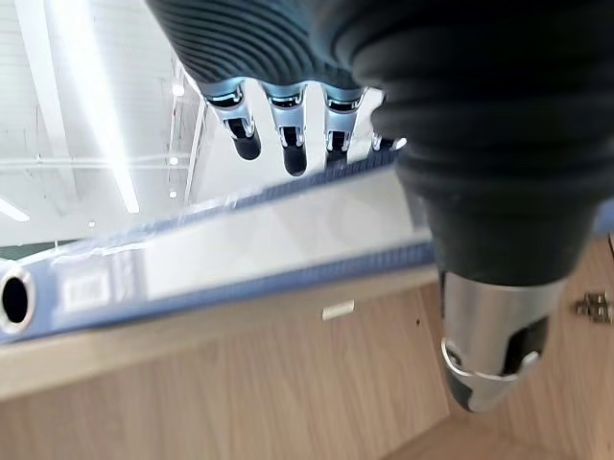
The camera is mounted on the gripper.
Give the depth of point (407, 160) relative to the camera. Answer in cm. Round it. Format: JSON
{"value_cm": 6}
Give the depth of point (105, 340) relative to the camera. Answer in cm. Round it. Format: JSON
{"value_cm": 12}
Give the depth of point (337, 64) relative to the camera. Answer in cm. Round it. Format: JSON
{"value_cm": 7}
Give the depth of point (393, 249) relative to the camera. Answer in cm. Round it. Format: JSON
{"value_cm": 10}
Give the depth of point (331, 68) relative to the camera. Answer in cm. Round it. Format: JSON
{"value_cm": 9}
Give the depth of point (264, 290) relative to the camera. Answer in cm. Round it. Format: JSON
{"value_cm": 10}
